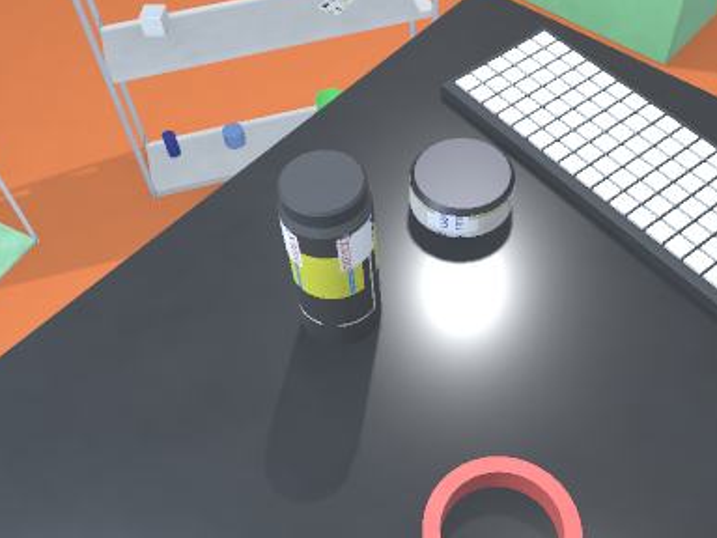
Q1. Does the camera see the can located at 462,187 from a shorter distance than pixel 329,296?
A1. No.

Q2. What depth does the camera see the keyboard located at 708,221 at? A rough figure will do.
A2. 63 cm.

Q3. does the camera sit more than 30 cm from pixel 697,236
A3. Yes.

